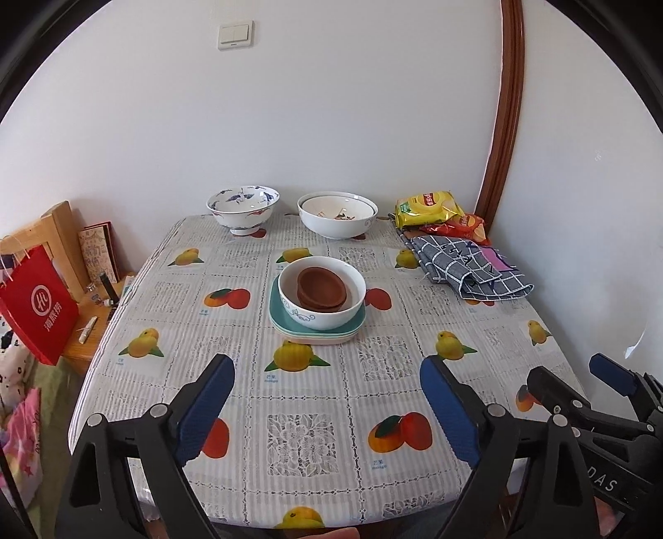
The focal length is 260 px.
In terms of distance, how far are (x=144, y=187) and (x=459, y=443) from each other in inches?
34.23

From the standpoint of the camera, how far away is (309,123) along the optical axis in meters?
0.563

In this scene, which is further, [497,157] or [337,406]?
[497,157]

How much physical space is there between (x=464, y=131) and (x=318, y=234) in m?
0.566

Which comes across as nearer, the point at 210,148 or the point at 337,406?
the point at 337,406

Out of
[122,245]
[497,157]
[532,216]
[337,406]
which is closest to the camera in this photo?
[337,406]

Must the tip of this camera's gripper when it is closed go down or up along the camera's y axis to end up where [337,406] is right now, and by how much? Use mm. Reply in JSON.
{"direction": "down", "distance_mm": 110}

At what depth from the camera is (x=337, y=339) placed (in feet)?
1.124

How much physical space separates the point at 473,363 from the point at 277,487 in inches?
13.00

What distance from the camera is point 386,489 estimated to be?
0.687 ft

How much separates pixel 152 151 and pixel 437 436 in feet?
2.959

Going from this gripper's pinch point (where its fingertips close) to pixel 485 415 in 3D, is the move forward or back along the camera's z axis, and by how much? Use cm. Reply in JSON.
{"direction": "back", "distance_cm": 6.2}

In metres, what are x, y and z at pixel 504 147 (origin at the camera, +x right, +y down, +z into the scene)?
(0.568, -0.452, 0.578)

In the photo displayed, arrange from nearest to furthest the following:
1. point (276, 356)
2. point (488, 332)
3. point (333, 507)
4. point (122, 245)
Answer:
point (333, 507) → point (276, 356) → point (488, 332) → point (122, 245)

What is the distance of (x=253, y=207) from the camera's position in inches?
25.14

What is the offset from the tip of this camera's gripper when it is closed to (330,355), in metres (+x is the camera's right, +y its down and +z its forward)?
(0.004, 0.060, 0.221)

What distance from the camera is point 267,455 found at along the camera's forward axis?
0.771ft

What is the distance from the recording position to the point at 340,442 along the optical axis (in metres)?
0.255

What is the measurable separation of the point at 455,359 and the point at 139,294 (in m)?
0.578

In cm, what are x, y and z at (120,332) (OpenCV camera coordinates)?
(-35.4, 7.5, 32.6)

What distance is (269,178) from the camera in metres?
0.644

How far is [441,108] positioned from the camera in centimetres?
54.6

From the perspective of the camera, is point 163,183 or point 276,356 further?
point 163,183

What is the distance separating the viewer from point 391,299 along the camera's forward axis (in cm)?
44.7

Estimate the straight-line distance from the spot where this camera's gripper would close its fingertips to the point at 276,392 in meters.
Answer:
0.203

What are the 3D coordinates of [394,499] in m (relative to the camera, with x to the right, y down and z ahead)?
(0.073, 0.229, 0.200)

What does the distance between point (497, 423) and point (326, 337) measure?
279 millimetres
